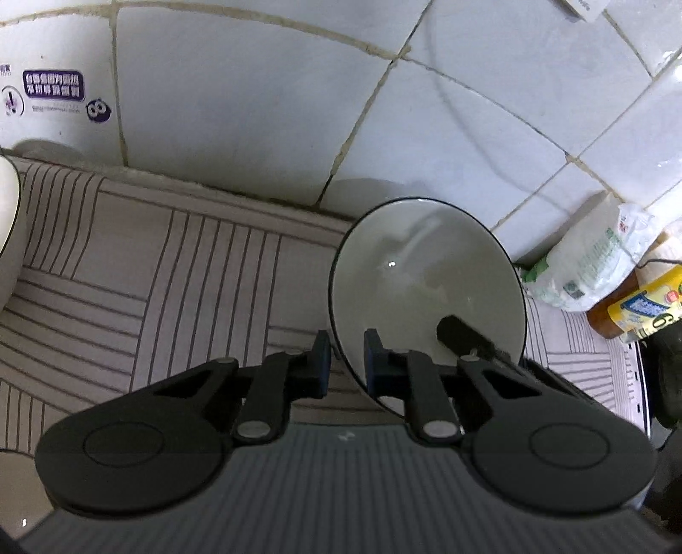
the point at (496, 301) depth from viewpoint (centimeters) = 17.3
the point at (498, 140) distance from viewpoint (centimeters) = 17.2
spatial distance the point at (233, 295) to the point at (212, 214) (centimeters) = 5.7
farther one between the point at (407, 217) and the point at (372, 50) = point at (407, 217)
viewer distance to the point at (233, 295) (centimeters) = 17.5
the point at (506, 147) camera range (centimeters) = 17.5
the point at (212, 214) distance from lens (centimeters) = 19.1
